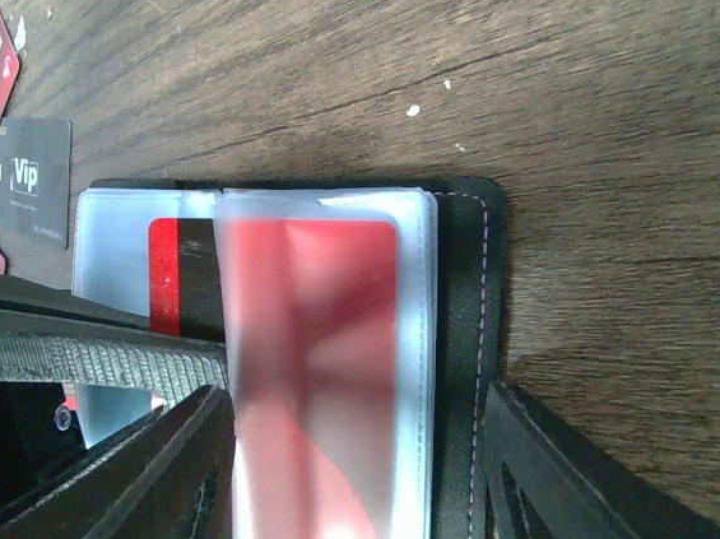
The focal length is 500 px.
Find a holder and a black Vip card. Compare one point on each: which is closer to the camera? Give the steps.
Holder: at (463, 314), depth ≈ 9.7 cm
Black Vip card: at (29, 180), depth ≈ 22.3 cm
Comparison: 9.7 < 22.3
Answer: holder
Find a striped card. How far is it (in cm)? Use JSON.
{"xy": [166, 269], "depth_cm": 11.2}
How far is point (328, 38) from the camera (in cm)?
12.0
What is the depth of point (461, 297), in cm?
9.8
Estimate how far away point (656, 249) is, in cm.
8.1
